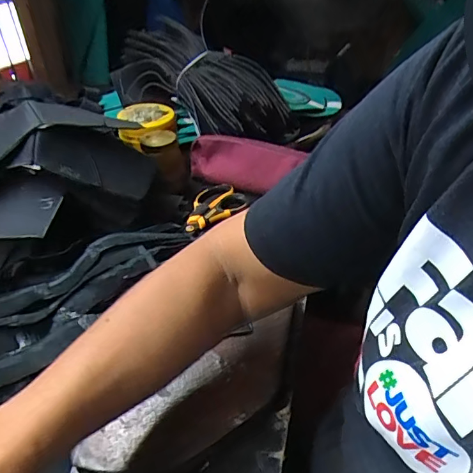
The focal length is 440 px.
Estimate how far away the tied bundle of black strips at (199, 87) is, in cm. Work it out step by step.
Endpoints: (123, 47), (298, 128)
Real span ≈ 34.4 cm
Span in the image = √((298 - 123)² + (128 - 47)²) = 193 px
Distance from the camera = focal length · real span / span in the image = 440 · 34.4 / 193 = 78.4 cm
